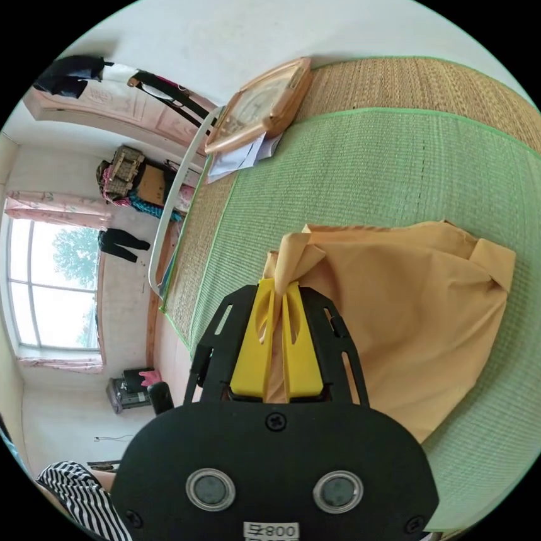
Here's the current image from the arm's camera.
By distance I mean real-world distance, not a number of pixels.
- direct distance the spot at pixel column 266, row 233–the spot at pixel column 140, row 286: 3.659 meters
- distance camera to the spot at pixel column 266, row 233: 0.481 meters
- sensor-to-spot at pixel column 198, row 191 distance: 0.850 meters
- estimated depth of the spot at pixel column 140, row 286: 3.022 meters
- 3D dist the spot at pixel column 291, row 222 to the spot at pixel column 198, row 191: 0.674 meters
- the spot at pixel column 263, row 136 z-depth: 0.485 meters
- lens-to-spot at pixel column 291, row 222 distance: 0.429 meters
- the spot at pixel column 170, row 337 depth from viewpoint: 2.785 meters
